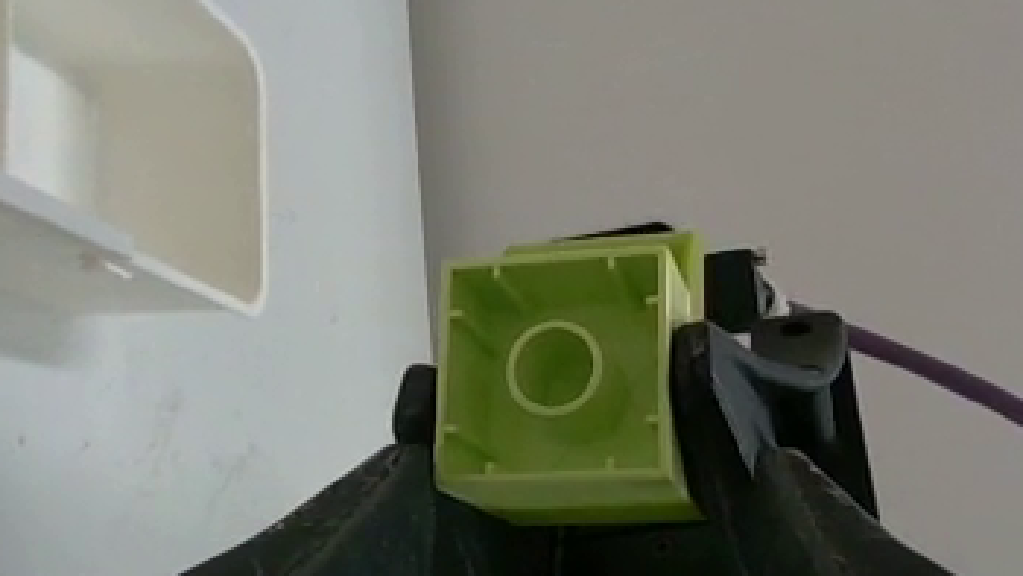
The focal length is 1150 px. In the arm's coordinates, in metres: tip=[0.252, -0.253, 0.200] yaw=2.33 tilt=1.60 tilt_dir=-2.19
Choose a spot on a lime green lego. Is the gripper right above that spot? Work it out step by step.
Lime green lego: pixel (559, 437)
Spot straight below the gripper: (607, 468)
Error right in the picture: about 0.001 m
Error up in the picture: about 0.008 m
Picture right, in the arm's axes = (cos(yaw), sin(yaw)) = (cos(2.33), sin(2.33)) = (-0.688, 0.725)
Picture up, in the arm's axes = (-sin(yaw), cos(yaw)) = (-0.725, -0.688)
Move = error right * picture right + error up * picture up = 0.001 * (-0.688, 0.725) + 0.008 * (-0.725, -0.688) = (-0.006, -0.005) m
New position = tip + move = (0.252, -0.253) + (-0.006, -0.005) = (0.246, -0.258) m
Length of the move = sqrt((-0.006)^2 + (-0.005)^2) = 0.008 m
Lined up (within 0.02 m)? 0.008 < 0.02, so yes
